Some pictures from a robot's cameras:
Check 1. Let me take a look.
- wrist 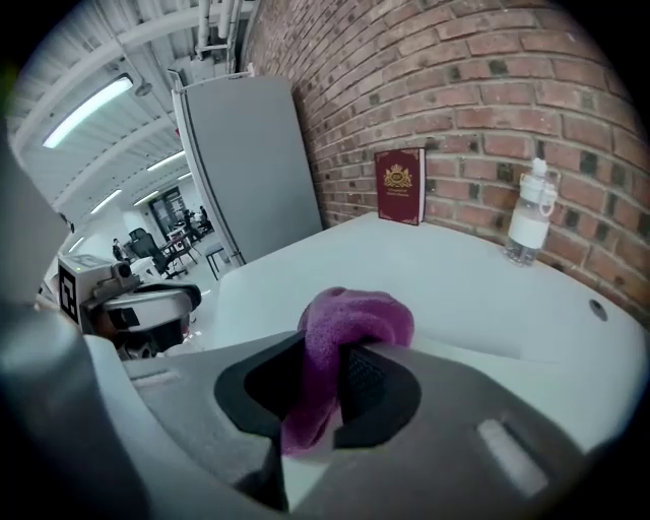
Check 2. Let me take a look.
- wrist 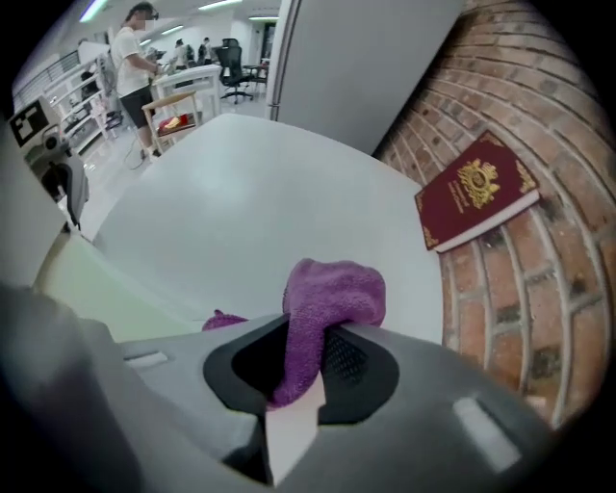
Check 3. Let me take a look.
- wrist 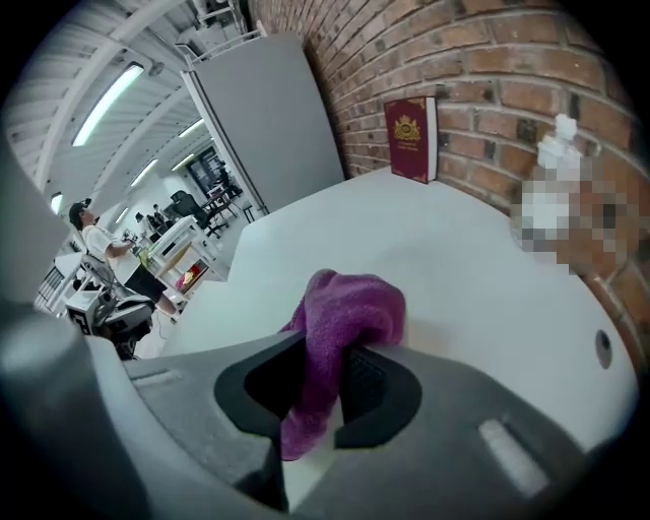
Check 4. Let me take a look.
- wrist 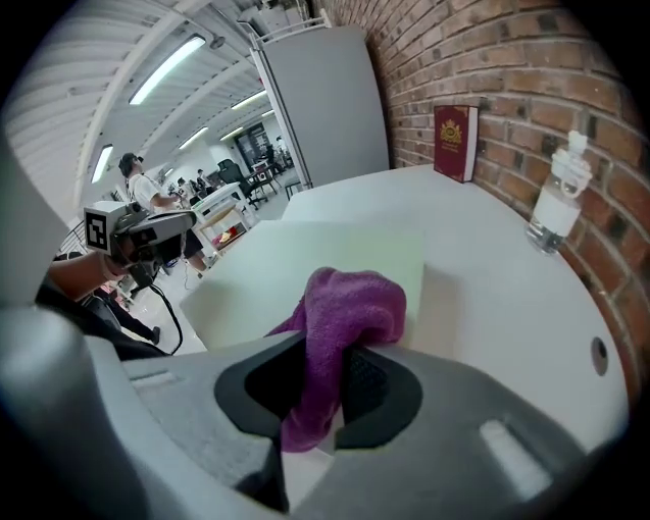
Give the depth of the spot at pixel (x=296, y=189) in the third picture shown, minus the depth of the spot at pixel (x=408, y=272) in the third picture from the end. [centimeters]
61.1 centimetres

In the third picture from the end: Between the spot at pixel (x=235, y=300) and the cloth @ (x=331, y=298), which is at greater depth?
the spot at pixel (x=235, y=300)

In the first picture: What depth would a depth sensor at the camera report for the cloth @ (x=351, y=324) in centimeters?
approx. 8.8 centimetres

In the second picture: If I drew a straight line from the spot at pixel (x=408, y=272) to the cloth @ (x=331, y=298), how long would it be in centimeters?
approx. 18.6 centimetres

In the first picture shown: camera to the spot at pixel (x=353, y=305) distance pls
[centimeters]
approx. 9.8 centimetres

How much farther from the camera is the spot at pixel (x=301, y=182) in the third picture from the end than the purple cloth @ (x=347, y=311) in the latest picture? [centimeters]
13.7 centimetres

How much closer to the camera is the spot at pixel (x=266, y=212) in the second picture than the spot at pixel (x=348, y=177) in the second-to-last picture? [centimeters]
72.6 centimetres

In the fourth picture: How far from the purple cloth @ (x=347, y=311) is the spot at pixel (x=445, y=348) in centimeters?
approx. 14.0 centimetres

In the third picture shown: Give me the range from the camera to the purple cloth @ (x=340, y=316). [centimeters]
approx. 9.0 centimetres

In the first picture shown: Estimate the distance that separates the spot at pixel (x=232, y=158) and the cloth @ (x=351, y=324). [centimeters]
approx. 78.1 centimetres

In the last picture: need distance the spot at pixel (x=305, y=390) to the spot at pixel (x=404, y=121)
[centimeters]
approx. 99.1 centimetres

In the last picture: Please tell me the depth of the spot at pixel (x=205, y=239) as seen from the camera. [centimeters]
approx. 110.1 centimetres

